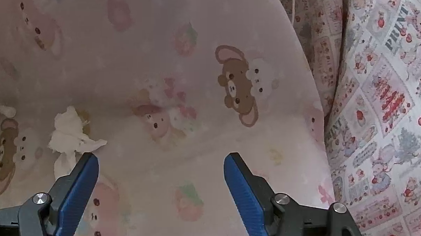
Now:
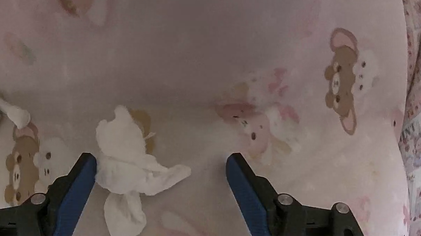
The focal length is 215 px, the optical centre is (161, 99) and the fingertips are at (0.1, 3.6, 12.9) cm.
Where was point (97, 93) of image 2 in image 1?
[56, 98]
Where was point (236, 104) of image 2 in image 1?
[146, 105]
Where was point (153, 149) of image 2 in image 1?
[88, 132]
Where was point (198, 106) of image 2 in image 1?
[118, 106]
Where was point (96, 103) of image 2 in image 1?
[55, 104]
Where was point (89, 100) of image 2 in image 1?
[51, 102]
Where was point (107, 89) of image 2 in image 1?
[62, 95]
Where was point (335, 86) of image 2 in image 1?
[232, 91]
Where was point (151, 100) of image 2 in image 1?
[88, 102]
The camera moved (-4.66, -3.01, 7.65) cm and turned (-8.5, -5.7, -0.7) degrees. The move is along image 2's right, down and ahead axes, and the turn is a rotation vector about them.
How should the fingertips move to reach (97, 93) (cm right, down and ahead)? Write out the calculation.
In image 1: (56, 98)
Lens distortion: noticeable, but triangulation still works here
Without the rotation = (56, 98) rotated by (8.5, 5.7, 0.7) degrees = (81, 65)
Parallax in y = 65 - 93 = -28 px
Pixels from centre = 65 - 99 = -34 px
Depth = (focal length * move down - pixels from centre * move ahead) / parallax = (215 * (-3.01) - (-34) * 7.65) / (-28) = (-647.15 - (-260.1)) / (-28) = -387.05 / (-28) = 13.8 cm
Right of the camera = (x - centre x) * depth / focal length = (97 - 161) * 13.8 / 215 = -4.1 cm
Down from the camera = (y - centre y) * depth / focal length = (93 - 99) * 13.8 / 215 = -0.4 cm
From the fingertips = (right, down, depth) - fingertips = (-4.1, -0.4, 13.8) - (0.1, 3.6, 12.9) = (-4.2, -4.0, 0.9) cm
Between the fingers? no
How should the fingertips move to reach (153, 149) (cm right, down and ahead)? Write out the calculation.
In image 1: (88, 132)
Lens distortion: small
Without the rotation = (88, 132) rotated by (8.5, 5.7, 0.7) degrees = (112, 99)
Parallax in y = 99 - 149 = -50 px
Pixels from centre = 99 - 99 = 0 px
Depth = (focal length * move down - pixels from centre * move ahead) / parallax = (215 * (-3.01) - 0 * 7.65) / (-50) = (-647.15 - 0) / (-50) = -647.15 / (-50) = 12.9 cm
Right of the camera = (x - centre x) * depth / focal length = (153 - 161) * 12.9 / 215 = -0.5 cm
Down from the camera = (y - centre y) * depth / focal length = (149 - 99) * 12.9 / 215 = 3.0 cm
From the fingertips = (right, down, depth) - fingertips = (-0.5, 3.0, 12.9) - (0.1, 3.6, 12.9) = (-0.6, -0.6, 0.0) cm
Between the fingers? yes
